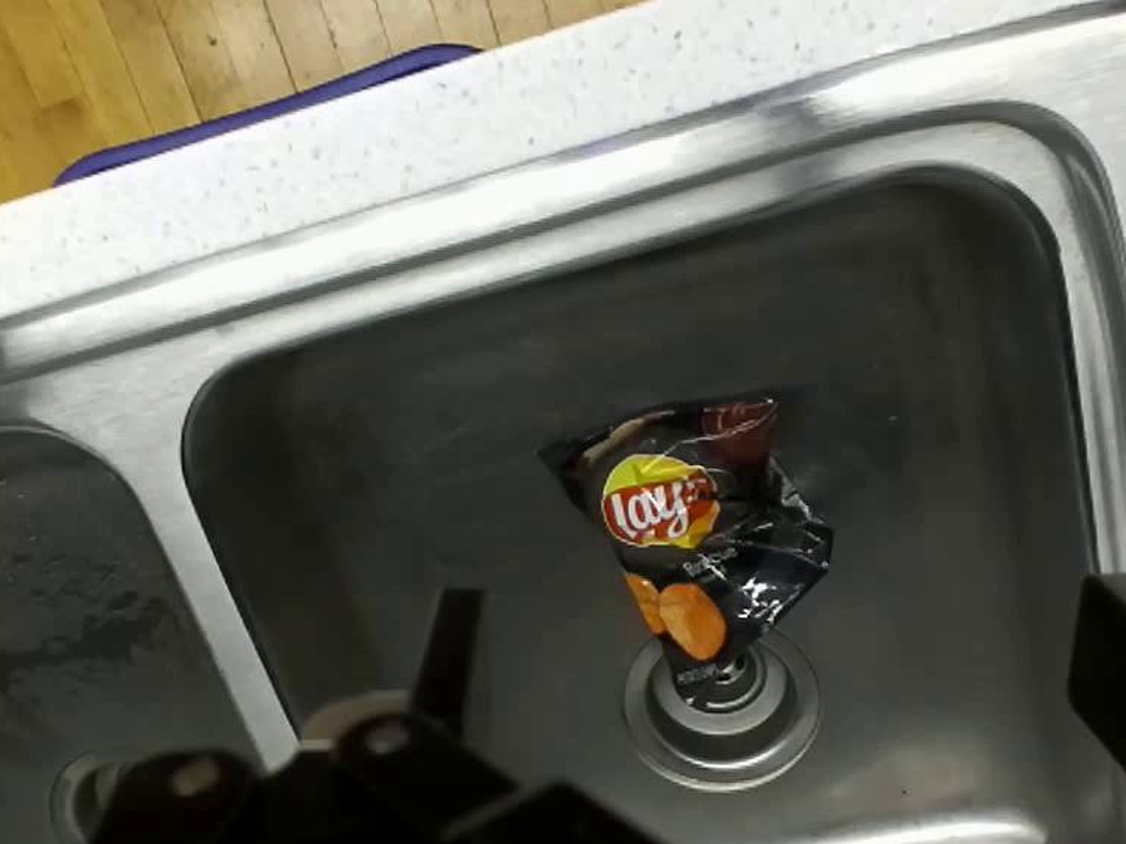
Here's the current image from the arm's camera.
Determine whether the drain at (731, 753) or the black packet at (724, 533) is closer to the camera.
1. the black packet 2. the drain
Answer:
1
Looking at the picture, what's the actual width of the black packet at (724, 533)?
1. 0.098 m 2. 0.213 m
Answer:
1
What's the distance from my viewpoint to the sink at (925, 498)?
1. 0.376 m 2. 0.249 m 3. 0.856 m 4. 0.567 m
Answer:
4
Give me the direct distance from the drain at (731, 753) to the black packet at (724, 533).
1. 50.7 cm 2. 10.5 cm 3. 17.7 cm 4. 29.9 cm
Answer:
3
